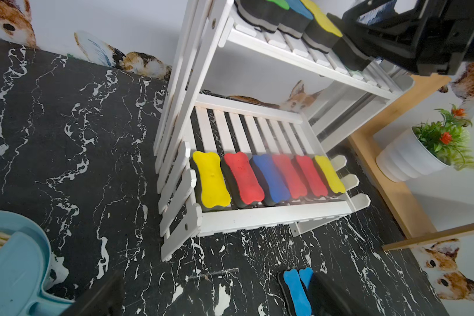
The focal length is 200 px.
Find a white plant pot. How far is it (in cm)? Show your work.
Pixel: (406, 161)
Edges: (394, 181), (426, 148)
Apparent span = sqrt((426 - 394)^2 + (181 - 148)^2) = 46 px
Physical span: about 11.9 cm
Distance from the camera = focal length * physical span / apparent span = 200 * 11.9 / 46 = 51.7 cm
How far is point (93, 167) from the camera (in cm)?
33.4
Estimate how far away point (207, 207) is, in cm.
21.3
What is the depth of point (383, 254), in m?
0.524
